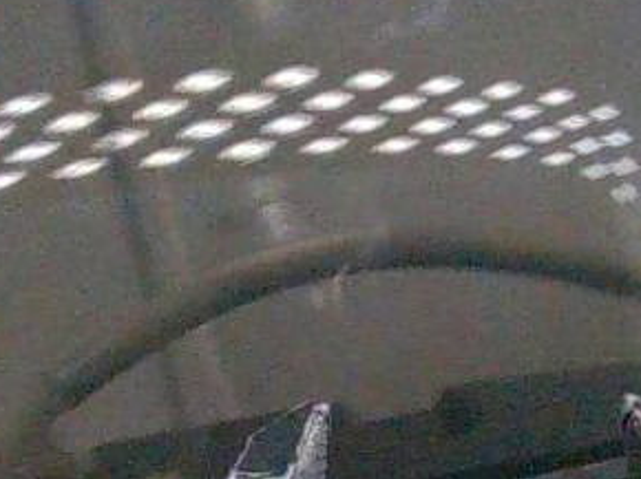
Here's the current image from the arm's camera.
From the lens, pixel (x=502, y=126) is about 308mm away.
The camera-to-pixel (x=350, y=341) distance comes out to 306mm.
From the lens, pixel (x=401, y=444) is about 320mm away.
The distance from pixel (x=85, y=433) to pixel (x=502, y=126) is 170mm.
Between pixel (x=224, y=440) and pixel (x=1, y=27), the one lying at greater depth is pixel (x=224, y=440).
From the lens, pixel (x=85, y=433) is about 283mm away.
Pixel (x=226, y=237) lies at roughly 285mm from the camera.
